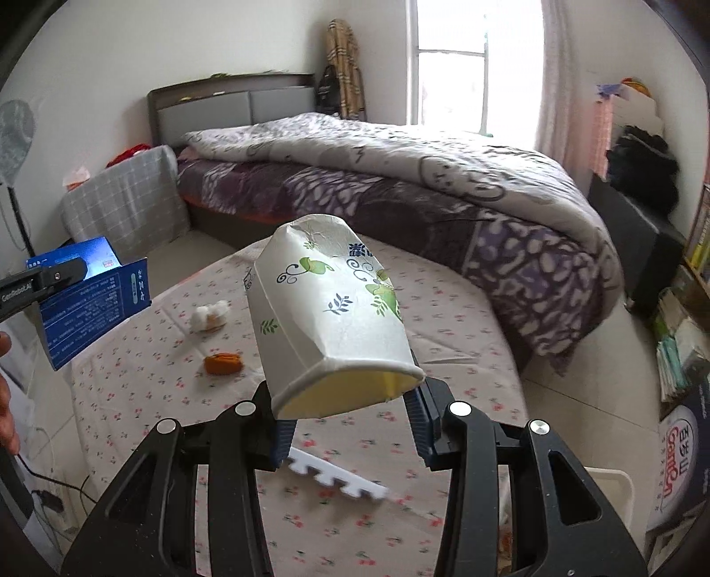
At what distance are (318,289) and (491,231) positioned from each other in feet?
1.56

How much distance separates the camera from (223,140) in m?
1.21

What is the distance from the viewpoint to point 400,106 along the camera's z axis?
220.6cm

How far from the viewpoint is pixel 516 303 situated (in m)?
0.45

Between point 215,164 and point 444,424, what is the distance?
1304mm

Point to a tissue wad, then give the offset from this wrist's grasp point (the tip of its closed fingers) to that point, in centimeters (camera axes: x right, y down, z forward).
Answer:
(210,314), offset (-21.5, -0.2, 23.4)

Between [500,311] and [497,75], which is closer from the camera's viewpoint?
[500,311]

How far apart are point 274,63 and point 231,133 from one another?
0.99 meters

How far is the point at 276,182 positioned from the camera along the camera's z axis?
742 millimetres

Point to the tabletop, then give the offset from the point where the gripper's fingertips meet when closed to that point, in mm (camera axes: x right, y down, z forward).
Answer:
(444,311), offset (134, -5, 269)

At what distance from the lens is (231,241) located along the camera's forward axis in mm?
1090

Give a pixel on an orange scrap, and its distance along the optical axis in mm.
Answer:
(223, 363), 313 mm

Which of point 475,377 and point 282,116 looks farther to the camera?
point 282,116

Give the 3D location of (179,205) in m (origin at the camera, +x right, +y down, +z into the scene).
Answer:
(-0.924, -0.446, 1.172)

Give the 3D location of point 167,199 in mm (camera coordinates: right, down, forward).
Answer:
(-963, -471, 1111)

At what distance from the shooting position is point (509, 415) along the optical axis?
10.19 inches

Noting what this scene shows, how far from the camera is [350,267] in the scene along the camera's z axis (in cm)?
9.2

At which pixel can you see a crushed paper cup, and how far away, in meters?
[331,320], 0.073 meters

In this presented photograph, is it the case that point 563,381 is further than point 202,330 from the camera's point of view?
Yes

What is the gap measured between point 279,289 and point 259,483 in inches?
9.62

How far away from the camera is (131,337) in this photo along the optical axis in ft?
1.17
